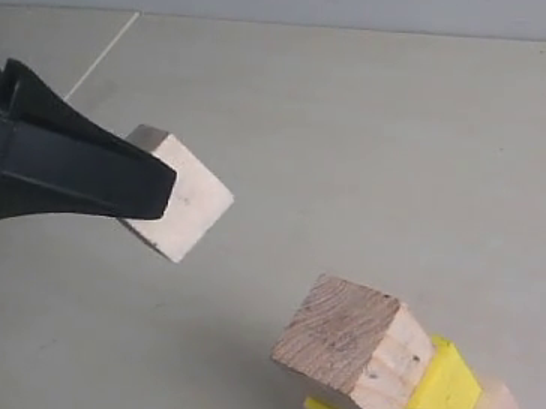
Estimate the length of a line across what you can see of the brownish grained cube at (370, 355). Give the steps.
True size ≈ 6.7 cm
Edges: (295, 314), (417, 382)
Apparent size = sqrt((417 - 295)^2 + (382 - 314)^2) = 140 px
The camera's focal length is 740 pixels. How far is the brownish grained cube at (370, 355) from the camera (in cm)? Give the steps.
Distance from the camera = focal length * true size / apparent size = 740 * 6.7 / 140 = 35.4 cm
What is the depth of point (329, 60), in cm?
78.4
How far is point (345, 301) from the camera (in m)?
0.345
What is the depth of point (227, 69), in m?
0.843
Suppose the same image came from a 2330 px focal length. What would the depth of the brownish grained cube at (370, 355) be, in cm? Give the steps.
Distance from the camera = focal length * true size / apparent size = 2330 * 6.7 / 140 = 111.5 cm
